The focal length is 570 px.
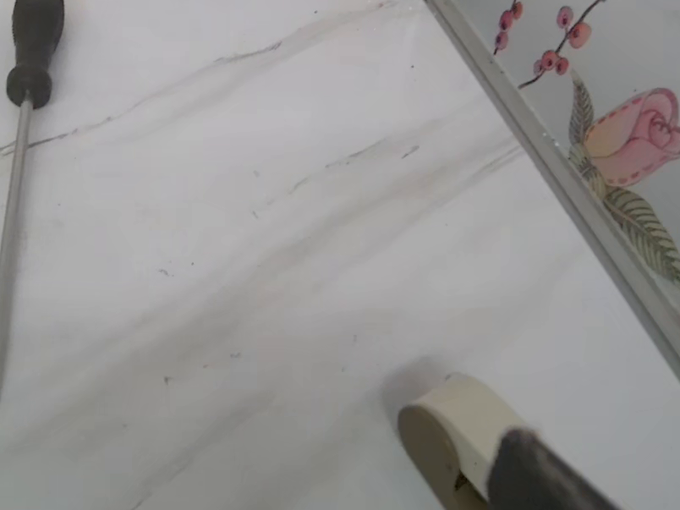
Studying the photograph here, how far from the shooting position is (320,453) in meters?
0.228

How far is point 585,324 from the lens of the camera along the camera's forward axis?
298mm

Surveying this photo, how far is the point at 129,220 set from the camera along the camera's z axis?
253 millimetres

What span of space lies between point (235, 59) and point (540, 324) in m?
0.209

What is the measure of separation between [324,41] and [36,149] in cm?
19.9

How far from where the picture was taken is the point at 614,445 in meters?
0.268

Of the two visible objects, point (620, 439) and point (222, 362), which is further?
point (620, 439)

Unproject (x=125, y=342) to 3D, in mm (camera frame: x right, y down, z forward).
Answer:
(-87, 33, 224)

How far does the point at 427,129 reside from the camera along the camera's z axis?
0.344 metres

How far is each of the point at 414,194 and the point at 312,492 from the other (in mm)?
151

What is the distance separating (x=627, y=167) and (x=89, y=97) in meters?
0.333

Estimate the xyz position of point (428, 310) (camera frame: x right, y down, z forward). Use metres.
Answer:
(0.035, 0.020, 0.276)

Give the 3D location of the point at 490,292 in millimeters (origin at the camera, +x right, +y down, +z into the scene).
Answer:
(64, 13, 291)

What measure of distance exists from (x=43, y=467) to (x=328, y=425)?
10.4cm

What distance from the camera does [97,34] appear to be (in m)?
0.314

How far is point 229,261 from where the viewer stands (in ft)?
0.845

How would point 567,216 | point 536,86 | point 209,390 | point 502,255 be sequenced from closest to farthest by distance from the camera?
point 209,390
point 502,255
point 567,216
point 536,86

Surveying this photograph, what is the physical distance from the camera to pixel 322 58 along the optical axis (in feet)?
1.174

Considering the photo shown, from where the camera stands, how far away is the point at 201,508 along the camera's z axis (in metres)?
0.204

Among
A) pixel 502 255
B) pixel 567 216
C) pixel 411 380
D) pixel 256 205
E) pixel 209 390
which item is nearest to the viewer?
pixel 209 390

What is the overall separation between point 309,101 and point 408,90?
0.067 meters

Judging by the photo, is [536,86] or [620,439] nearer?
[620,439]

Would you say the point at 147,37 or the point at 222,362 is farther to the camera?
the point at 147,37
